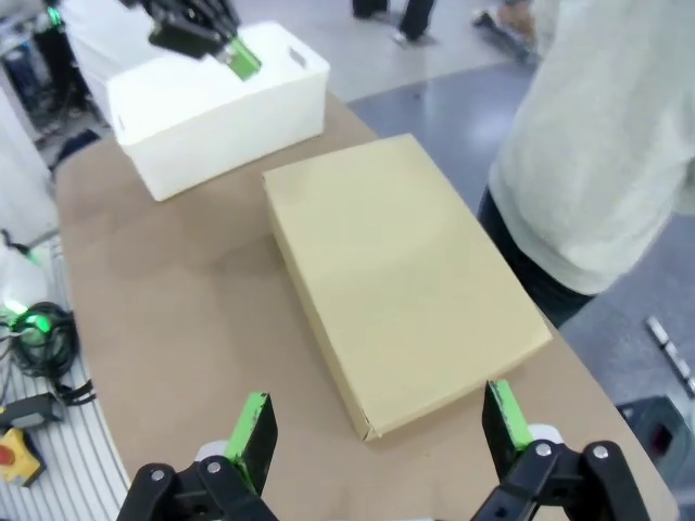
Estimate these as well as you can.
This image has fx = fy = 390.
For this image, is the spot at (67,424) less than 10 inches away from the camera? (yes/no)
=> no
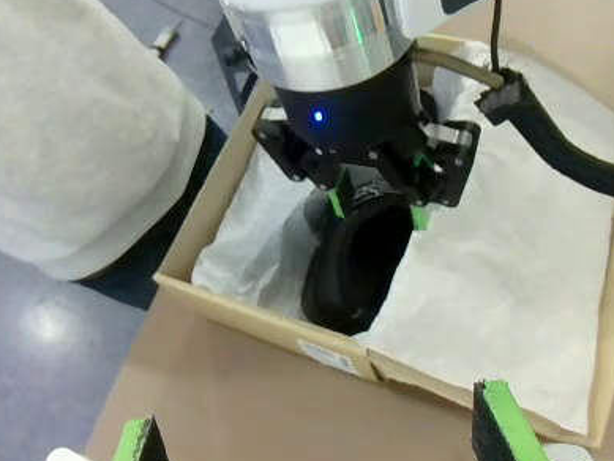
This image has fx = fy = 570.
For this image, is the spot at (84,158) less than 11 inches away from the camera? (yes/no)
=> no
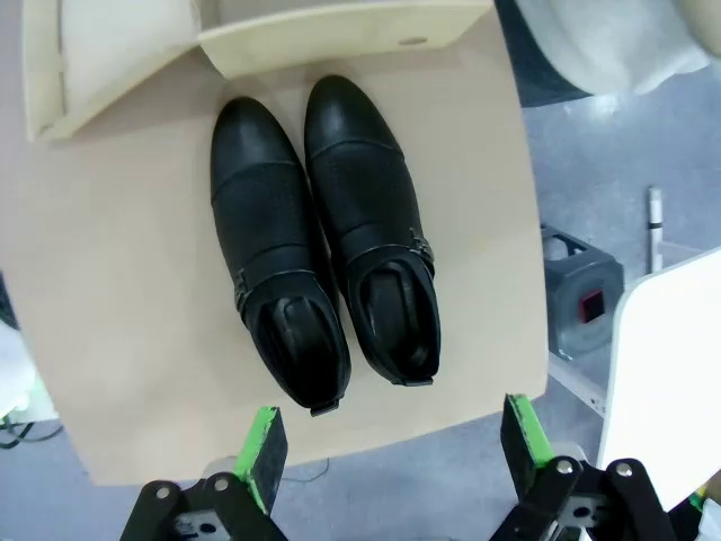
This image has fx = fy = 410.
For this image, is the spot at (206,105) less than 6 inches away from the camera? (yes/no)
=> no
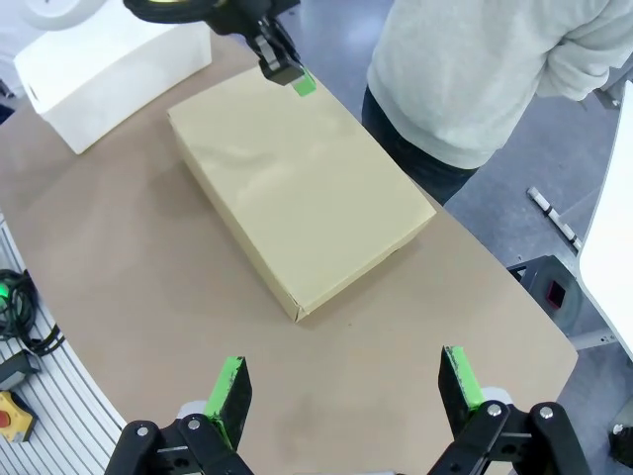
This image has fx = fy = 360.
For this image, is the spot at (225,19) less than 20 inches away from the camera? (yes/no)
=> yes
